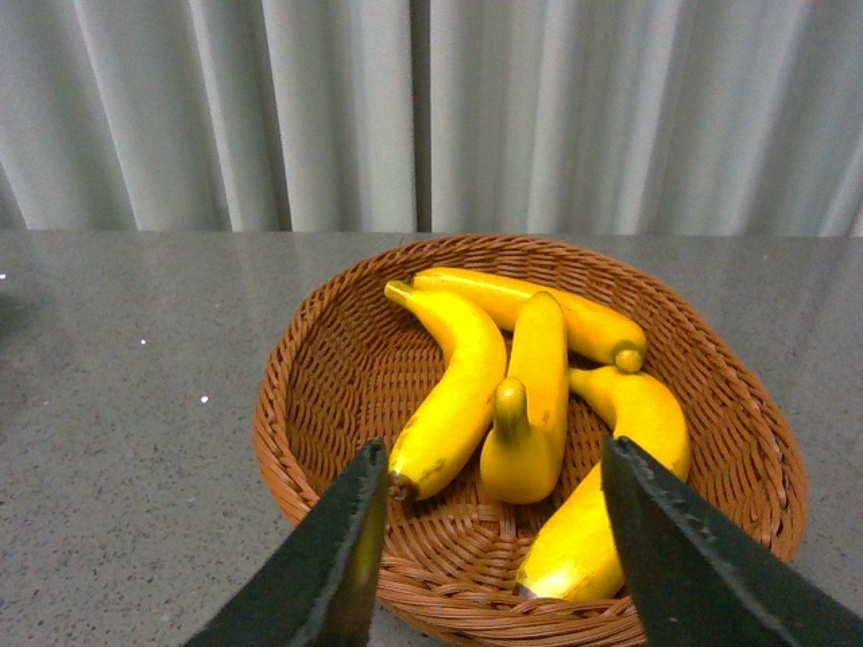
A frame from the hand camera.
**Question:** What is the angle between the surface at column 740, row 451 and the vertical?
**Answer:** approx. 22°

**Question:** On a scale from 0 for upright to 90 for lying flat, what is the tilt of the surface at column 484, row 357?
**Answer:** approx. 82°

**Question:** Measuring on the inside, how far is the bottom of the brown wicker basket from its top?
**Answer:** approx. 6.1 centimetres

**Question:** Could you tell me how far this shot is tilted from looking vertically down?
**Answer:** approx. 60°

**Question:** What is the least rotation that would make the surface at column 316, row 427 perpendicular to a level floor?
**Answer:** approx. 30°

